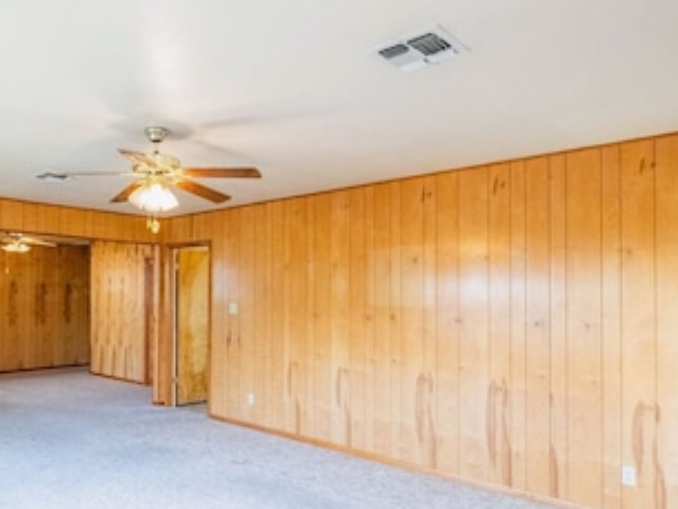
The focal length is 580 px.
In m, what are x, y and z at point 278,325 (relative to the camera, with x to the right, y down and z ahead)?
(-0.65, 0.73, 5.84)

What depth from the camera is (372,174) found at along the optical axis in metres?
4.86

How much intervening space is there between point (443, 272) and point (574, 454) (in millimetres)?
1548

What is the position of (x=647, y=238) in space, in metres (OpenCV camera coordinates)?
(1.83, -0.07, 3.99)

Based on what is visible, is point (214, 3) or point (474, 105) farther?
point (474, 105)

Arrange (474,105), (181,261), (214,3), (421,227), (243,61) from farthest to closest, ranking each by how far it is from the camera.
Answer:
(181,261) → (421,227) → (474,105) → (243,61) → (214,3)

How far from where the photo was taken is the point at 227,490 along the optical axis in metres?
4.00

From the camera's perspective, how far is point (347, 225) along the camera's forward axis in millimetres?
5392

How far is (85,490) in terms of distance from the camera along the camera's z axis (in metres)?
3.77

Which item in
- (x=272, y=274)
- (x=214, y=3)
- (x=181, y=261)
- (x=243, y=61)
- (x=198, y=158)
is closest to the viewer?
(x=214, y=3)

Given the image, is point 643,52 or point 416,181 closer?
point 643,52

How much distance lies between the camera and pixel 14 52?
7.23ft

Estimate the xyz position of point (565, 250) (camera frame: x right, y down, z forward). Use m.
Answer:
(1.46, -0.01, 4.26)

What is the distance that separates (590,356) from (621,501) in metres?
0.91

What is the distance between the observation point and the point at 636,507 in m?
3.89

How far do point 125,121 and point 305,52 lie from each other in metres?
1.25

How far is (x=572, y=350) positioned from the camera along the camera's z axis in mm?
4193

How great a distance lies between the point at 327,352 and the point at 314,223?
1231mm

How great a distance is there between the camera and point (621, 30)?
240 cm

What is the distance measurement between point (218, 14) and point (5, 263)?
29.2 feet

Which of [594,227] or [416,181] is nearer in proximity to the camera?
[594,227]

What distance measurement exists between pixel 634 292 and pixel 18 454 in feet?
15.7

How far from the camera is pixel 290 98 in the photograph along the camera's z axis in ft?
9.62
